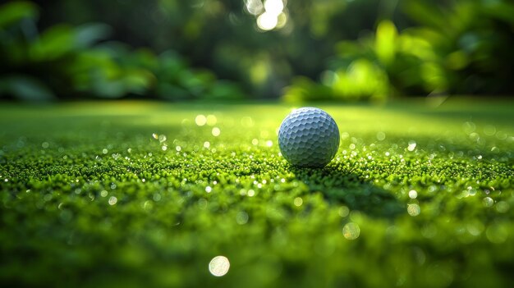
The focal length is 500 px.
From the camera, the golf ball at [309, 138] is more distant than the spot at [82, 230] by 2.8 in.
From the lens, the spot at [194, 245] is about 10.4 in away.
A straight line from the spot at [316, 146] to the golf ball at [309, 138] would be 0.3 in long.
